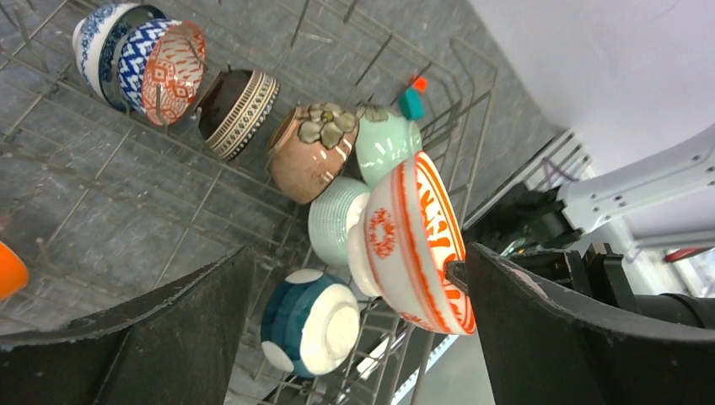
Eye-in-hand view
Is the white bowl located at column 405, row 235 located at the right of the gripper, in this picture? Yep
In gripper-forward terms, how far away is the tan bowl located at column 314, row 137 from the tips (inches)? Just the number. 8.8
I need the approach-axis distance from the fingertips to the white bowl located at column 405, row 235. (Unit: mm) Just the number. 24
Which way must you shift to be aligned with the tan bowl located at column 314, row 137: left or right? left
